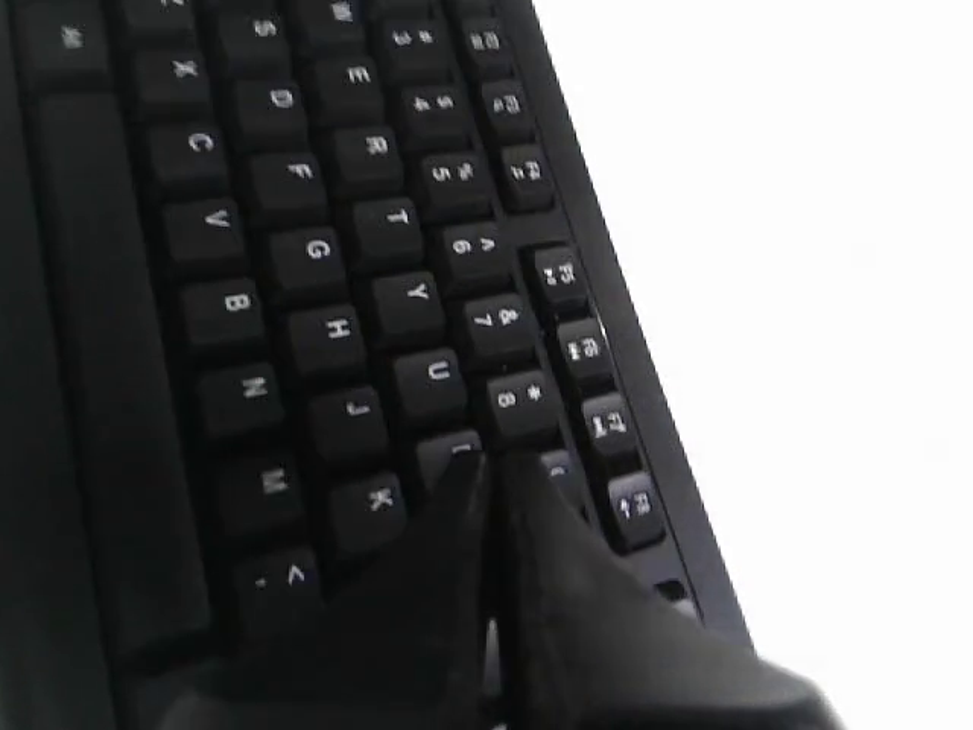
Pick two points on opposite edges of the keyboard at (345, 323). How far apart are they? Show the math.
Real size ≈ 12.5 cm
Edge pixels: (59, 367), (622, 281)
Size in pixels = √((622 - 59)² + (367 - 281)²) = 570 px
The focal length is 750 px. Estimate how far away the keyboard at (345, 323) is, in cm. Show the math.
Depth = focal length × real size / size in pixels = 750 × 12.5 / 570 = 16.4 cm
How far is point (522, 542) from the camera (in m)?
0.087
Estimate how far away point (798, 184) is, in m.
0.247
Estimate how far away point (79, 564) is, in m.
0.136
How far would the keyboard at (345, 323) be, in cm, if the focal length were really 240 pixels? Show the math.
Depth = focal length × real size / size in pixels = 240 × 12.5 / 570 = 5.3 cm
